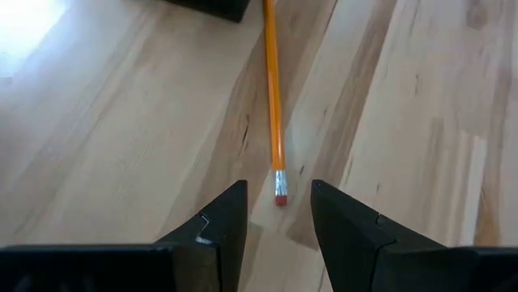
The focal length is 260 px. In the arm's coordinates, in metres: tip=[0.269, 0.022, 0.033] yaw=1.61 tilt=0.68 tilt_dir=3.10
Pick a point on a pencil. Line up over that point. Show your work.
Pencil: at (272, 64)
Going straight down, the gripper lands at: (272, 207)
Gap right in the picture ≈ 0.001 m
Gap up in the picture ≈ 0.097 m
Picture right, in the arm's axes = (cos(yaw), sin(yaw)) = (cos(1.61), sin(1.61)) = (-0.039, 0.999)
Picture up, in the arm's axes = (-sin(yaw), cos(yaw)) = (-0.999, -0.039)
Move = gap right × picture right + gap up × picture up = 0.001 × (-0.039, 0.999) + 0.097 × (-0.999, -0.039) = (-0.097, -0.003) m
New position = tip + move = (0.269, 0.022) + (-0.097, -0.003) = (0.172, 0.019) m
Length of the move = √((-0.097)² + (-0.003)²) = 0.097 m
Lined up before the move (within 0.02 m)? 0.097 ≥ 0.02, so no
